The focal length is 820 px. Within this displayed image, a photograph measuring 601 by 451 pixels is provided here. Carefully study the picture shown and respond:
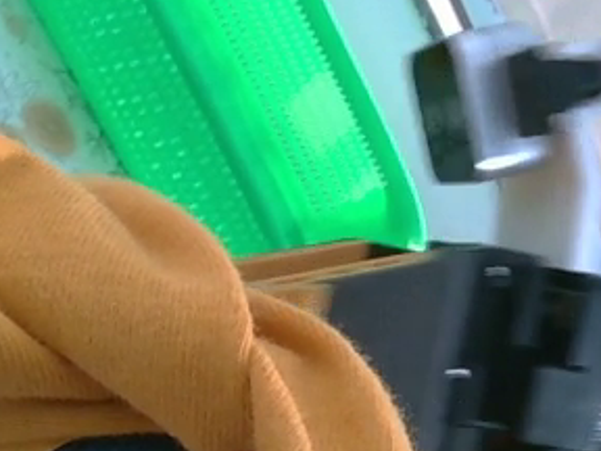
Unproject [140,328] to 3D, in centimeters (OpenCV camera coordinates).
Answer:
(-1.4, 0.9, 7.5)

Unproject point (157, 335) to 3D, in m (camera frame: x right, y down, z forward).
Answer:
(-0.013, 0.010, 0.075)

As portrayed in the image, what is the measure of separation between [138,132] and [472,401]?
0.360 meters

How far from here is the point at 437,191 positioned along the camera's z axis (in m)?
0.819

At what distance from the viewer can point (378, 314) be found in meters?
0.177

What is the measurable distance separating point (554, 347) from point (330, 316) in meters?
0.055

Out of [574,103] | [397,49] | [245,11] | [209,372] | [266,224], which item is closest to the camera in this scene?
[209,372]

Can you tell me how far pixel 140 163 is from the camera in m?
0.517

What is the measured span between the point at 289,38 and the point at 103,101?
0.728 feet

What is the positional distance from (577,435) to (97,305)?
143 mm

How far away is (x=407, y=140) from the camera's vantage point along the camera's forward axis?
82.3 centimetres

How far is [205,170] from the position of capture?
0.483 m

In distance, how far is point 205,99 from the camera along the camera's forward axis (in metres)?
0.456

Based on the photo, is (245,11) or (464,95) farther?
(245,11)

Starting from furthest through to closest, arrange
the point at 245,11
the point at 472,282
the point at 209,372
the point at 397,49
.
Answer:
the point at 397,49 > the point at 245,11 > the point at 472,282 > the point at 209,372

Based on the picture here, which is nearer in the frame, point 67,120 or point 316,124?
point 67,120

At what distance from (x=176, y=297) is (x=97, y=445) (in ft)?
0.070

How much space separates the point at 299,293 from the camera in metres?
0.178

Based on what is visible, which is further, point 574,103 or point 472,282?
point 574,103

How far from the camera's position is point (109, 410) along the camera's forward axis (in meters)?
0.082

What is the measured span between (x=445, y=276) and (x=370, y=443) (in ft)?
0.356

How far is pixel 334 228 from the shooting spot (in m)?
0.704

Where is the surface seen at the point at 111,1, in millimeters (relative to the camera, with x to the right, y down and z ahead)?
(-107, -127, 474)
